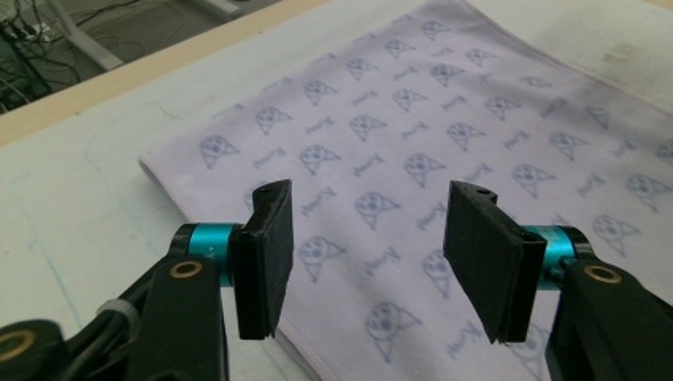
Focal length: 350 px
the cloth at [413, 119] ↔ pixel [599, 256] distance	167 mm
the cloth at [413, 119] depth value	300 mm
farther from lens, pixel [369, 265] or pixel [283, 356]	Pixel [369, 265]
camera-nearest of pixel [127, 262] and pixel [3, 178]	Pixel [127, 262]
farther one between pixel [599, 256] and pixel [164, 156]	Pixel [164, 156]
